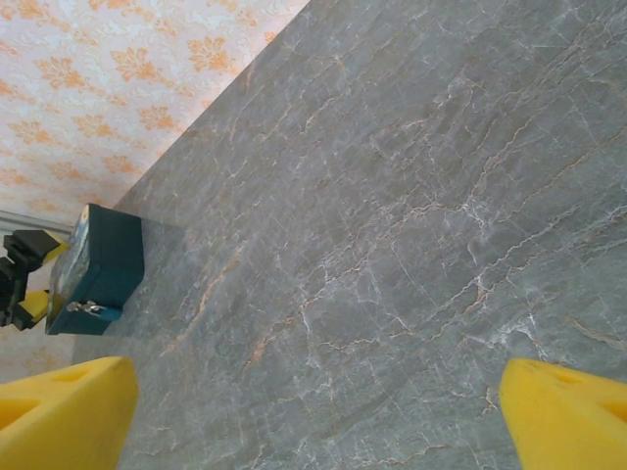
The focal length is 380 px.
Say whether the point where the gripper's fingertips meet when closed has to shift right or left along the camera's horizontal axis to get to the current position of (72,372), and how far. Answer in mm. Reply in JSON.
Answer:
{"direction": "left", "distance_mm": 54}

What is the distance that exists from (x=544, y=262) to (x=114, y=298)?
54.9 cm

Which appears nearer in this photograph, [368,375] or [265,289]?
[368,375]

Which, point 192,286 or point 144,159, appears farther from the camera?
point 144,159

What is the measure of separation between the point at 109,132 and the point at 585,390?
2.118ft

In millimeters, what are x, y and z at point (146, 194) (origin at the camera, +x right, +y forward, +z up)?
(-276, 616, 61)

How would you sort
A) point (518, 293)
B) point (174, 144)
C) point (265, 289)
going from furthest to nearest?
point (174, 144), point (265, 289), point (518, 293)

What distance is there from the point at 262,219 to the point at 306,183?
0.206 feet

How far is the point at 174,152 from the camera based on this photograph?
1.878ft

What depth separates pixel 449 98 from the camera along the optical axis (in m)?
0.251

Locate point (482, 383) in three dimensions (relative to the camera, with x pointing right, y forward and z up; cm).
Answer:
(8.5, 19.5, -7.8)

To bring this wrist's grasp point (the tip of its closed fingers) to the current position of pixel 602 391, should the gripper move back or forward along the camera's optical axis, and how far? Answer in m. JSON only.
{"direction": "back", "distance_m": 0.020}

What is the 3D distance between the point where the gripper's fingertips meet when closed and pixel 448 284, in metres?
0.148

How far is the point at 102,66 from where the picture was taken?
469mm

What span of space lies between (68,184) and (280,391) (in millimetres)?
607

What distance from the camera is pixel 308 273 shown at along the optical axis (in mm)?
305

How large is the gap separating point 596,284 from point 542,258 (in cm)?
2.5

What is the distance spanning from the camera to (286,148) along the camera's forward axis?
368 millimetres

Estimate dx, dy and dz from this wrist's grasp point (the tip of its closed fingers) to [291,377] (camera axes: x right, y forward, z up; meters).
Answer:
(-0.020, 0.197, -0.075)

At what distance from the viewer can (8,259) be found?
0.508 m

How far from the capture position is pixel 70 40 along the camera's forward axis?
43.6 cm

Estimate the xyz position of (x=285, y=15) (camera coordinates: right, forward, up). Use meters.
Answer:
(-0.036, 0.431, 0.245)

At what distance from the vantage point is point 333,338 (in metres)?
0.270

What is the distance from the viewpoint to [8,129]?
21.70 inches

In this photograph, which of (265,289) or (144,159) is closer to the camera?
(265,289)

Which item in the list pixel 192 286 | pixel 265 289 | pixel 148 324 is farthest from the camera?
pixel 148 324

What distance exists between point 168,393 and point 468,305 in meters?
0.347
